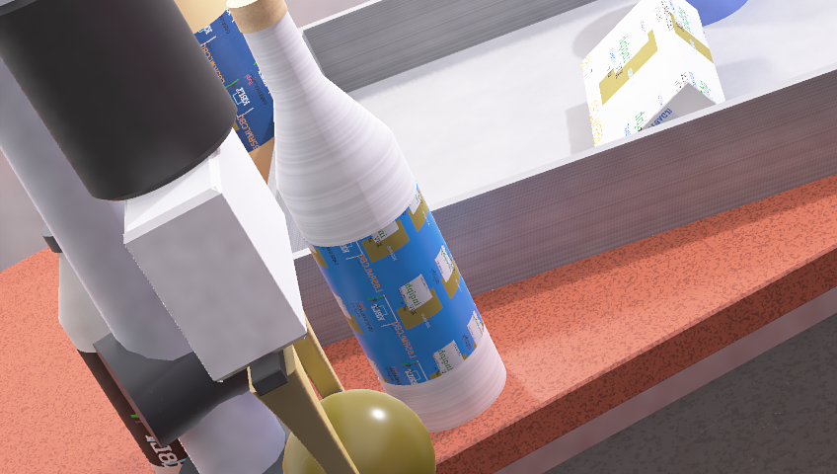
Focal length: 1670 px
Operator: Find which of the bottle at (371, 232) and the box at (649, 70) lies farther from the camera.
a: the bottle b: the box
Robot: b
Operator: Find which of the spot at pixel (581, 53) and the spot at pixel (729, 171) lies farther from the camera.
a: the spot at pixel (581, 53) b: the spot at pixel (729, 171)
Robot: a
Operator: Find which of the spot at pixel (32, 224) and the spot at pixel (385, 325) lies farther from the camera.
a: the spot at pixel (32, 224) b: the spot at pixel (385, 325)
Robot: a
